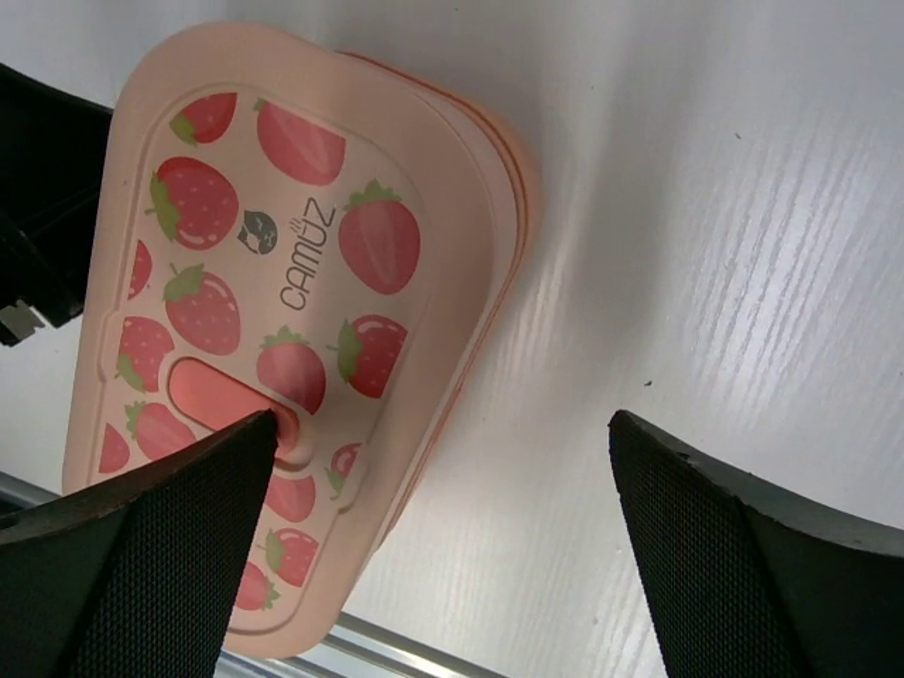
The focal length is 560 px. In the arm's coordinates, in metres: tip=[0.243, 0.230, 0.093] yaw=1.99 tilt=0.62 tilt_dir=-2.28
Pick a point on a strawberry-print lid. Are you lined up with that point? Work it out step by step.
Strawberry-print lid: pixel (308, 264)
Spot straight below the gripper: (437, 418)
Error right in the image ≈ -0.028 m
Error up in the image ≈ 0.042 m
Image right, in the arm's axes = (cos(yaw), sin(yaw)) = (cos(1.99), sin(1.99)) = (-0.407, 0.913)
Image up, in the arm's axes = (-sin(yaw), cos(yaw)) = (-0.913, -0.407)
Move = error right * image right + error up * image up = -0.028 * (-0.407, 0.913) + 0.042 * (-0.913, -0.407) = (-0.027, -0.043) m
New position = tip + move = (0.243, 0.230) + (-0.027, -0.043) = (0.216, 0.187) m
Distance to move = sqrt((-0.027)^2 + (-0.043)^2) = 0.051 m
Lined up (within 0.02 m)? 0.051 >= 0.02, so no
